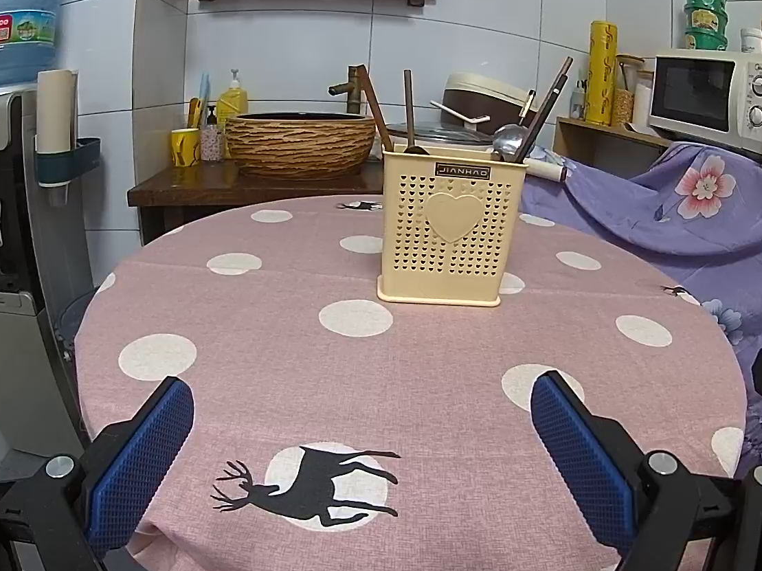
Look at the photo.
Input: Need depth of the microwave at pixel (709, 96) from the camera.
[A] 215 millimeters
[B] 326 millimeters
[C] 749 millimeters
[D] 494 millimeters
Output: C
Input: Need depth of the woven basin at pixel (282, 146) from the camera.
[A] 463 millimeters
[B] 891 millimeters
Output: B
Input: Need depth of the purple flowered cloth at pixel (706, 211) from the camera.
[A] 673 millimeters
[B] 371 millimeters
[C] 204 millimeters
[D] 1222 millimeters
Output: A
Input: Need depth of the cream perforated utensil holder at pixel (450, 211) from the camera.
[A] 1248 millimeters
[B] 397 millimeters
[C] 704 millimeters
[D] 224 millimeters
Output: B
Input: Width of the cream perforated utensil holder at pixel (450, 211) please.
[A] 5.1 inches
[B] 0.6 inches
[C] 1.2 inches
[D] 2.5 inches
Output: A
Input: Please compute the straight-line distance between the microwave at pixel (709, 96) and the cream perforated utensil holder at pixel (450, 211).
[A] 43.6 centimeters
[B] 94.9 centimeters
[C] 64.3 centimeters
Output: B
